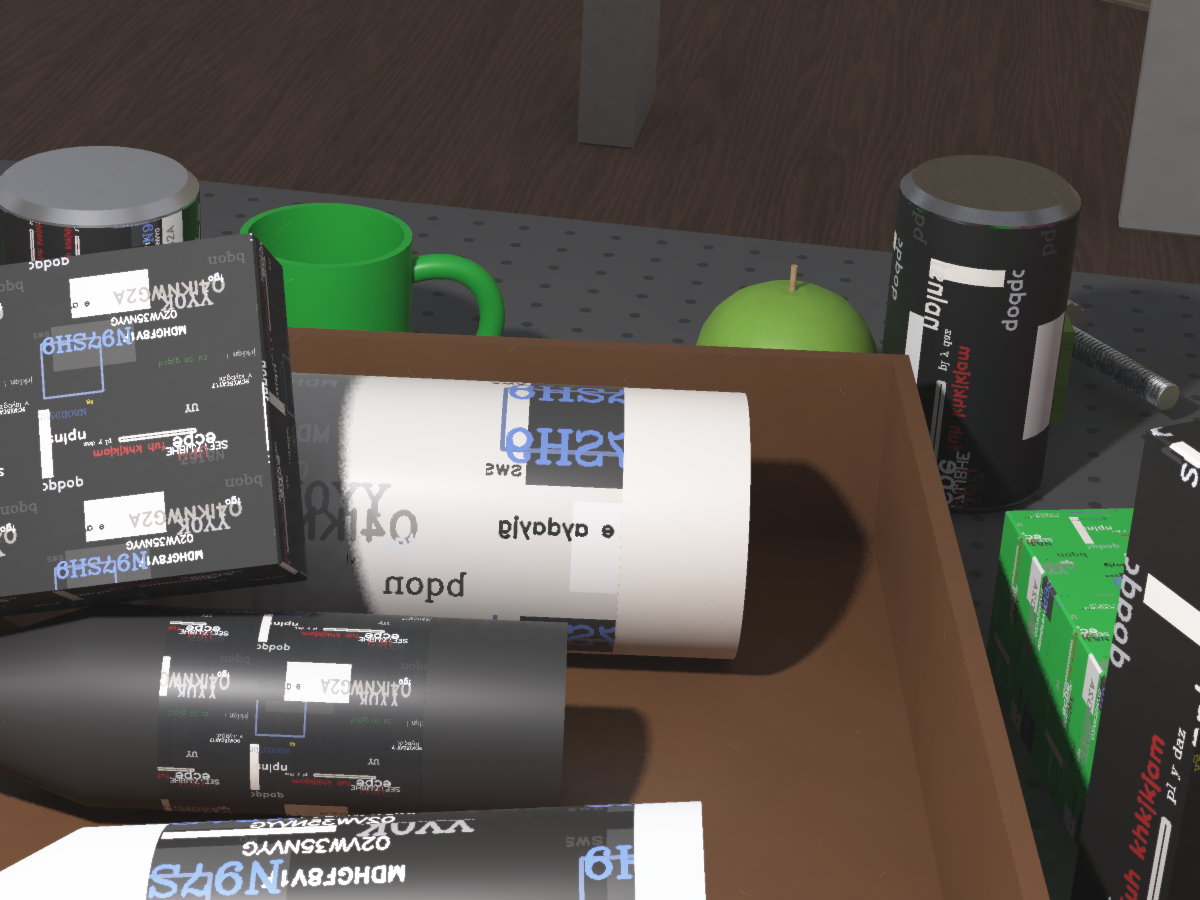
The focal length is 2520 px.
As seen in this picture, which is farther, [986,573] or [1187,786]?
[986,573]

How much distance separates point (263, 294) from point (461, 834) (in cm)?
22.5

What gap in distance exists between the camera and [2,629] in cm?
83.7

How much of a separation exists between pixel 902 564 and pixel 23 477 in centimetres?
29.3

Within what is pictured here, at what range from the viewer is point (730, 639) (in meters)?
0.808

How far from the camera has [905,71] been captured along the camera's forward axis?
353.7 centimetres

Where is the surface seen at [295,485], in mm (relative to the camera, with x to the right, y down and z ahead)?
(-90, 10, 742)

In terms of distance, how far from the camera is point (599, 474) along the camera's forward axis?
792 mm

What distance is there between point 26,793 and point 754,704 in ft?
0.759

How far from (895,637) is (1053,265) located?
155 mm

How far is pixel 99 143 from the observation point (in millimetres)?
3125

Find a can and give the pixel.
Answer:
(983, 317)

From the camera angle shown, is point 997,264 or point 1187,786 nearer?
point 1187,786

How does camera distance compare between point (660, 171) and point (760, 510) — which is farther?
point (660, 171)

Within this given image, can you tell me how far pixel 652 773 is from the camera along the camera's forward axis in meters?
0.780

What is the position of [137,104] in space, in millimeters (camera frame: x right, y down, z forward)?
(-597, -446, 3260)

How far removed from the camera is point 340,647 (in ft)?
2.379

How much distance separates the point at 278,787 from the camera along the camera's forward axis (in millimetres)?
722
